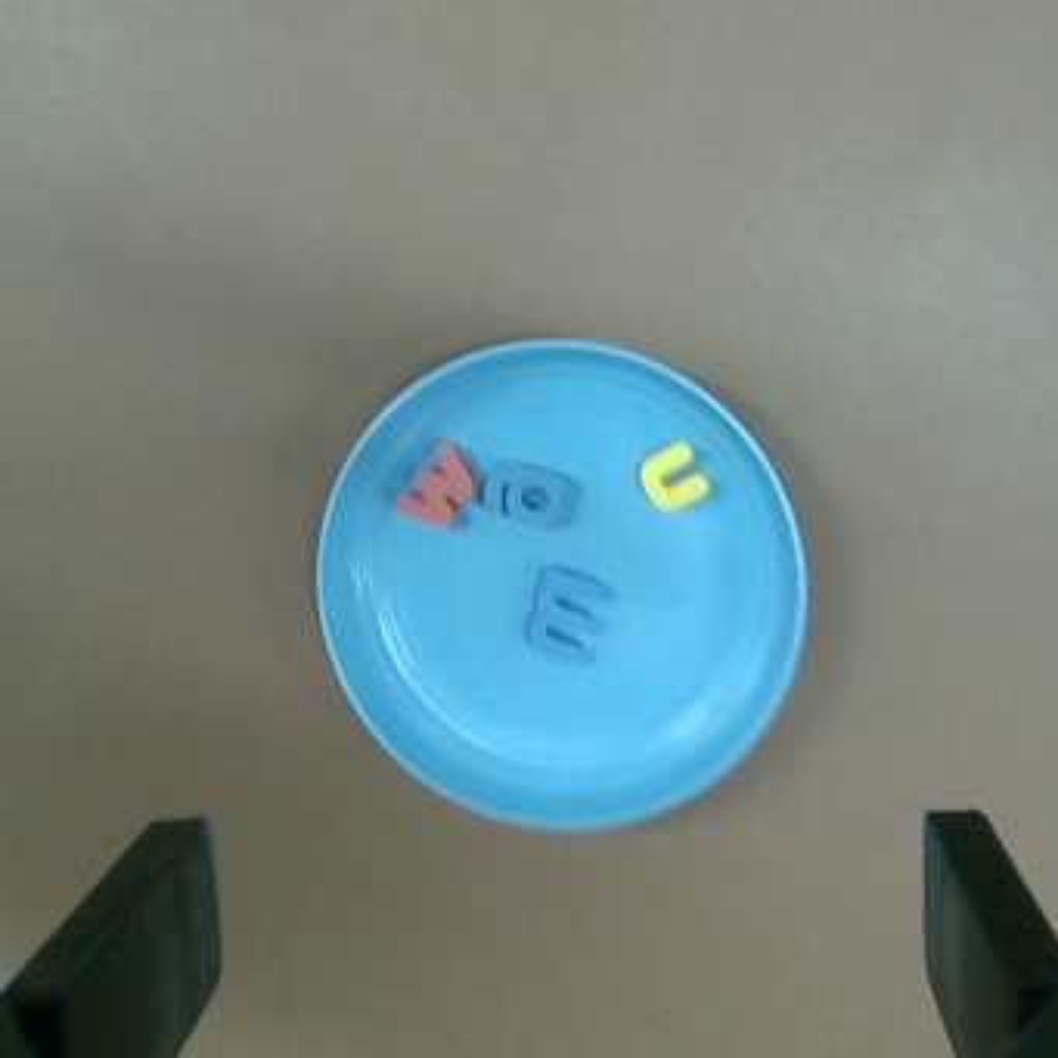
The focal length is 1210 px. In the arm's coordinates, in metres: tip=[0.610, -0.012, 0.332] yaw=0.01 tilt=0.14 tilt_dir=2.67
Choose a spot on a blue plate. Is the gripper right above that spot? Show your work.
Blue plate: at (566, 591)
Spot straight below the gripper: (718, 497)
Error right in the image: about -0.062 m
Error up in the image: about -0.038 m
Image right, in the arm's axes = (cos(yaw), sin(yaw)) = (cos(0.01), sin(0.01)) = (1.000, 0.010)
Image up, in the arm's axes = (-sin(yaw), cos(yaw)) = (-0.010, 1.000)
Move = error right * image right + error up * image up = -0.062 * (1.000, 0.010) + (-0.038) * (-0.010, 1.000) = (-0.062, -0.039) m
New position = tip + move = (0.610, -0.012) + (-0.062, -0.039) = (0.548, -0.051) m
Distance to move = sqrt((-0.062)^2 + (-0.039)^2) = 0.073 m
Lined up (within 0.02 m)? 0.073 >= 0.02, so no
